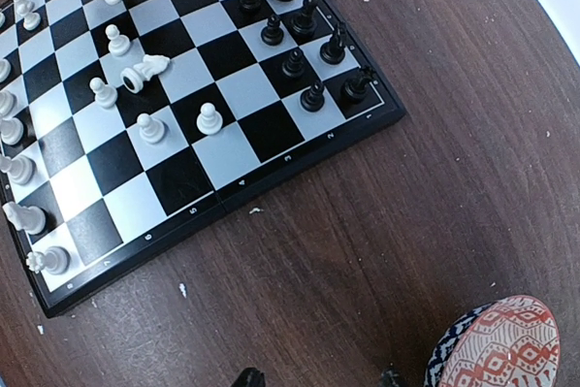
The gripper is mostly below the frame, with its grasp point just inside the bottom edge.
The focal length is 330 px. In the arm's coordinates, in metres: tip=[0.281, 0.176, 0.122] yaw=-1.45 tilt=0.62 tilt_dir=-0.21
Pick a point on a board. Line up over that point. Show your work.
Board: at (282, 175)
Spot straight below the gripper: (279, 321)
Error right in the picture ≈ 0.000 m
Error up in the picture ≈ 0.091 m
Picture right, in the arm's axes = (cos(yaw), sin(yaw)) = (cos(-1.45), sin(-1.45)) = (0.121, -0.993)
Picture up, in the arm's axes = (-sin(yaw), cos(yaw)) = (0.993, 0.121)
Move = error right · picture right + error up · picture up = 0.000 · (0.121, -0.993) + 0.091 · (0.993, 0.121) = (0.090, 0.011) m
New position = tip + move = (0.281, 0.176) + (0.090, 0.011) = (0.371, 0.187) m
Distance to move = √(0.090² + 0.011²) = 0.091 m
Lined up before the move (within 0.02 m)? 0.091 ≥ 0.02, so no
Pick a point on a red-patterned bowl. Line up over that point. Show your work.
Red-patterned bowl: at (495, 369)
Spot straight below the gripper: (279, 321)
Error right in the picture ≈ 0.167 m
Error up in the picture ≈ -0.055 m
Picture right, in the arm's axes = (cos(yaw), sin(yaw)) = (cos(-1.45), sin(-1.45)) = (0.121, -0.993)
Picture up, in the arm's axes = (-sin(yaw), cos(yaw)) = (0.993, 0.121)
Move = error right · picture right + error up · picture up = 0.167 · (0.121, -0.993) + (-0.055) · (0.993, 0.121) = (-0.034, -0.172) m
New position = tip + move = (0.281, 0.176) + (-0.034, -0.172) = (0.247, 0.004) m
Distance to move = √((-0.034)² + (-0.172)²) = 0.175 m
Lined up before the move (within 0.02 m)? 0.175 ≥ 0.02, so no
